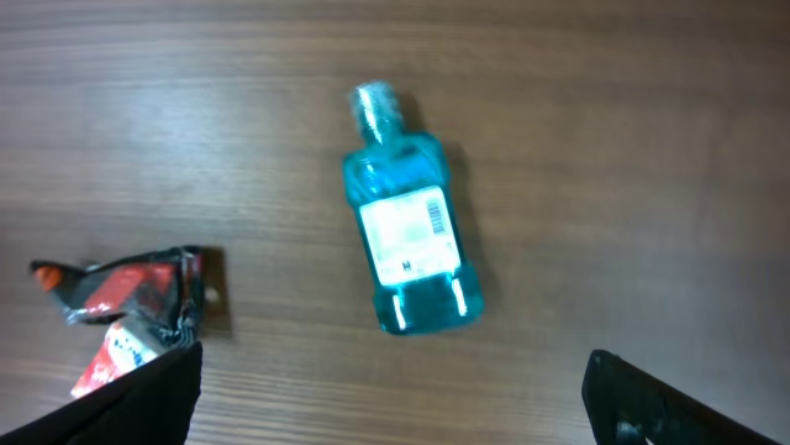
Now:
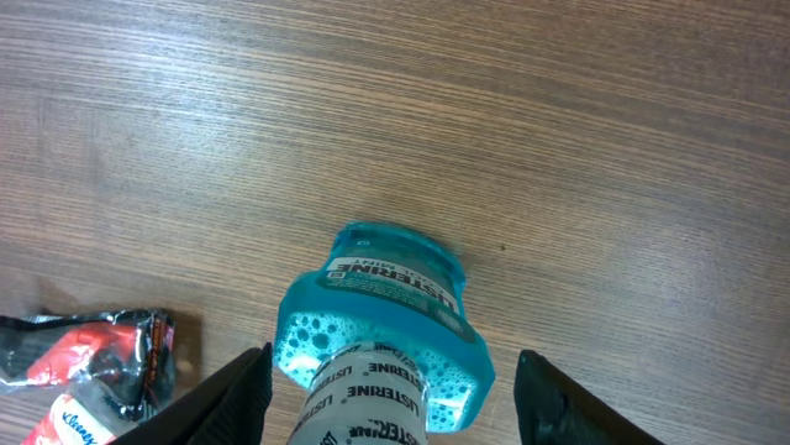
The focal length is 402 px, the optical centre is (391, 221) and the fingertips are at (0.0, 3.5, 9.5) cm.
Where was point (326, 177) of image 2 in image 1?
[312, 114]
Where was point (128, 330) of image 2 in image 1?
[164, 266]
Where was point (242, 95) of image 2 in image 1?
[240, 59]
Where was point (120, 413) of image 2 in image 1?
[161, 339]
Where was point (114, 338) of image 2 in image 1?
[153, 273]
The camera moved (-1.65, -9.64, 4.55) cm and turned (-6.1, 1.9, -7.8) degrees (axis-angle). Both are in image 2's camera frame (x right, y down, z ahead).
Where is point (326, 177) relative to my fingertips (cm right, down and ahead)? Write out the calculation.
Same point in image 1: (312, 114)
Lens distortion: small
Corrected for the turn = (312, 114) rotated by (6.1, -1.9, 7.8) degrees = (314, 55)
Parallax in y = 55 - 177 = -122 px
Pixels from centre = 55 - 221 = -166 px
Depth = (focal length × move down - pixels from centre × move ahead) / parallax = (402 × (-9.64) - (-166) × 4.55) / (-122) = (-3875.28 - (-755.3)) / (-122) = -3119.98 / (-122) = 25.6 cm
Right of the camera = (x - centre x) × depth / focal length = (326 - 391) × 25.6 / 402 = -4.1 cm
Down from the camera = (y - centre y) × depth / focal length = (177 - 221) × 25.6 / 402 = -2.8 cm
Offset = (right, down, depth) - fingertips = (-4.1, -2.8, 25.6) - (0.0, 3.5, 9.5) = (-4.1, -6.3, 16.1) cm
Would closing now pinch that exact spot? no
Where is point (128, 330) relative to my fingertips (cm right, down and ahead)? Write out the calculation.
Same point in image 1: (164, 266)
Lens distortion: small
Corrected for the turn = (164, 266) rotated by (6.1, -1.9, 7.8) degrees = (145, 191)
Parallax in y = 191 - 330 = -139 px
Pixels from centre = 191 - 221 = -30 px
Depth = (focal length × move down - pixels from centre × move ahead) / parallax = (402 × (-9.64) - (-30) × 4.55) / (-139) = (-3875.28 - (-136.5)) / (-139) = -3738.78 / (-139) = 26.9 cm
Right of the camera ≈ -17.8 cm
Down from the camera ≈ 7.4 cm
Offset = (right, down, depth) - fingertips = (-17.8, 7.4, 26.9) - (0.0, 3.5, 9.5) = (-17.8, 3.9, 17.4) cm
Would closing now pinch that exact spot? no
